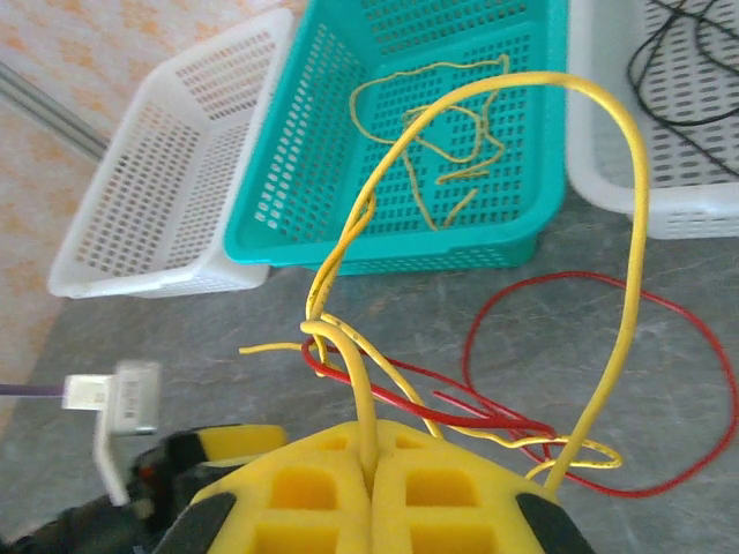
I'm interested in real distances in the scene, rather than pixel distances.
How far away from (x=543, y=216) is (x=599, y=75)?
0.387 feet

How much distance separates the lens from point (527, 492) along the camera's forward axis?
0.064m

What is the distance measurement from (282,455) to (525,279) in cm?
30.4

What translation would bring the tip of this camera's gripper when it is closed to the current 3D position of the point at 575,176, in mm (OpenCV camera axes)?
(110, -89, 153)

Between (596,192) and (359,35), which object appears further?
(359,35)

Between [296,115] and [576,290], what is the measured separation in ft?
0.988

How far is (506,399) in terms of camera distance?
1.034ft

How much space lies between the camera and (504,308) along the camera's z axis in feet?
1.132

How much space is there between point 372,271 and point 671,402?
0.237 m

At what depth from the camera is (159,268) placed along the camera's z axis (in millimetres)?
572

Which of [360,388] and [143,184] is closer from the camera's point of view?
[360,388]

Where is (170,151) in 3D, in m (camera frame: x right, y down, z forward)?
(-0.281, -0.167, 0.618)

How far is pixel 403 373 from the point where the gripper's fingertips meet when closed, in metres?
0.272

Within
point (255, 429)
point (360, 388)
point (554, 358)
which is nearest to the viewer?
point (360, 388)

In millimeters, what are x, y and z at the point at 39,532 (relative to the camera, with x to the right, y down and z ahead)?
(-179, 139, 240)

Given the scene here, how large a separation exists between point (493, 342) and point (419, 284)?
8.4 cm

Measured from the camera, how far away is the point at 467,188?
0.409 m

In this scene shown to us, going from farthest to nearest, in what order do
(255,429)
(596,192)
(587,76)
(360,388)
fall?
(255,429) → (587,76) → (596,192) → (360,388)

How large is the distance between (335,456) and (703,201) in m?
0.220

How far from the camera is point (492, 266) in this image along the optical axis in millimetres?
351

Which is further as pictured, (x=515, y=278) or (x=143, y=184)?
(x=143, y=184)

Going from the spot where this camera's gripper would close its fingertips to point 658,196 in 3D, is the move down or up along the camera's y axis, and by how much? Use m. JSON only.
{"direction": "up", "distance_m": 0.073}

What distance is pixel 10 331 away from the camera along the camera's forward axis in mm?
678

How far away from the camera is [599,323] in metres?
0.308

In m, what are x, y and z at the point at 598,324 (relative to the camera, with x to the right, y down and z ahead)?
(0.154, 0.035, 0.308)

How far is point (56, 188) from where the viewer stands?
75.1 cm

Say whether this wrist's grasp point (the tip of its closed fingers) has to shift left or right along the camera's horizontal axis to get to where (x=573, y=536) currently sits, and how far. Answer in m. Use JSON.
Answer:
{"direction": "right", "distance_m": 0.024}
